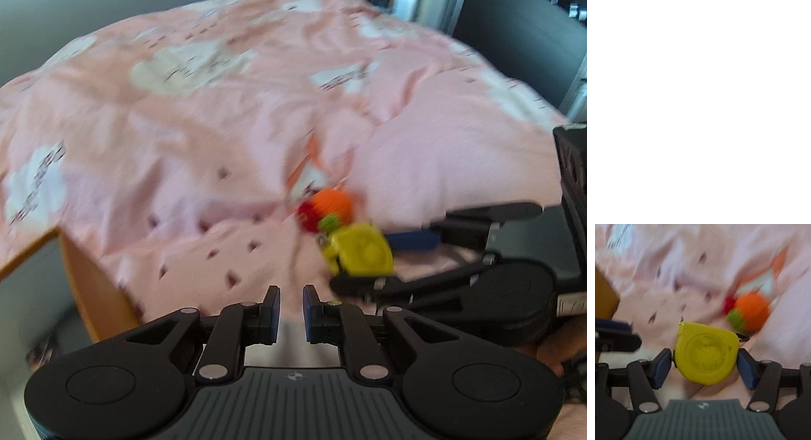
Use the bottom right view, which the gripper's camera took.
**To grasp the round yellow tape measure at (x=706, y=357), what opening width is needed? No need to be exact.**
Approx. 4cm.

**Find which of the round yellow tape measure at (x=706, y=357) and the orange knitted ball at (x=752, y=312) lies farther from the camera.**
The orange knitted ball.

